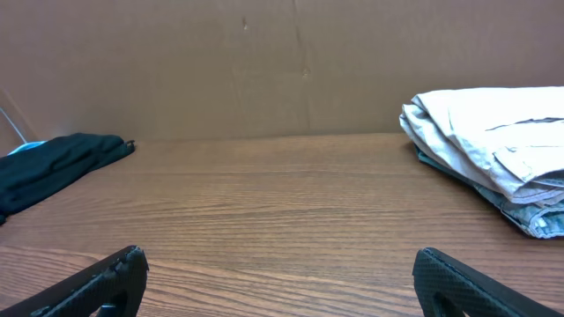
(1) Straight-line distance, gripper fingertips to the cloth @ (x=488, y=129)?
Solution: 36.1 centimetres.
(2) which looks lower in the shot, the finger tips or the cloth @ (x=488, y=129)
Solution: The finger tips.
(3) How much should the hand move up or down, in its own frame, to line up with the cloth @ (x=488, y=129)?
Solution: Down by 4.0 centimetres.
